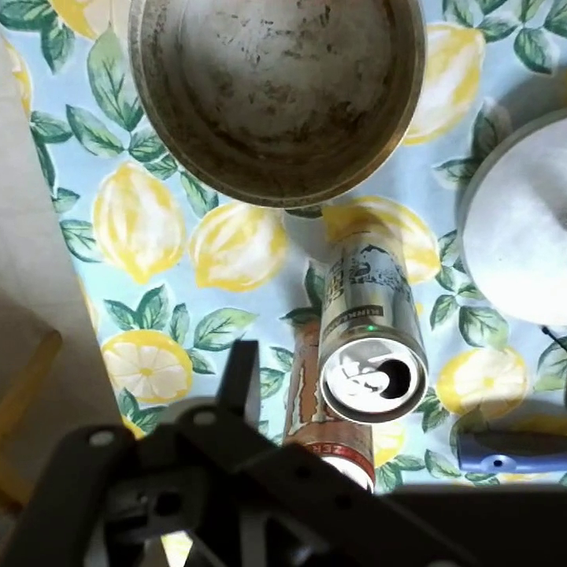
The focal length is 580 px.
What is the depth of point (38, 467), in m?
1.625
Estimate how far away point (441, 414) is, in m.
0.492
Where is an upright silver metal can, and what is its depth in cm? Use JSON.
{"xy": [373, 314], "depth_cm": 29.3}
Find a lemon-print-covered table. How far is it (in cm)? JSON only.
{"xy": [233, 244], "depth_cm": 42.7}
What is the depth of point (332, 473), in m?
0.091
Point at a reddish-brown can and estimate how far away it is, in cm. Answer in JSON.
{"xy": [305, 413], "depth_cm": 35.0}
